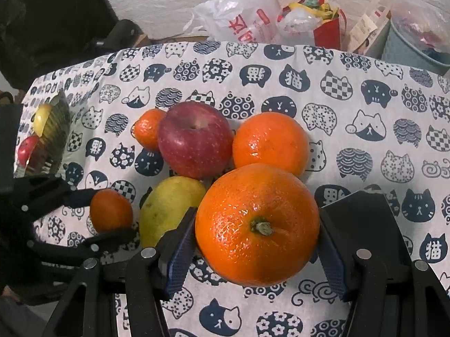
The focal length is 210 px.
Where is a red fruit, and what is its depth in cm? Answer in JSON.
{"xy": [195, 136], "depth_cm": 16.5}
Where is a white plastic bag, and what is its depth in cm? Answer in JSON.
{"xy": [244, 16], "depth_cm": 54.7}
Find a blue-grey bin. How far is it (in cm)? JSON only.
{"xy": [399, 50], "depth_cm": 43.0}
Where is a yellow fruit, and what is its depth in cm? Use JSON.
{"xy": [168, 202], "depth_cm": 14.9}
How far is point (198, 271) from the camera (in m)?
0.176
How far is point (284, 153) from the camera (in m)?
0.164
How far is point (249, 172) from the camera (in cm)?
9.7
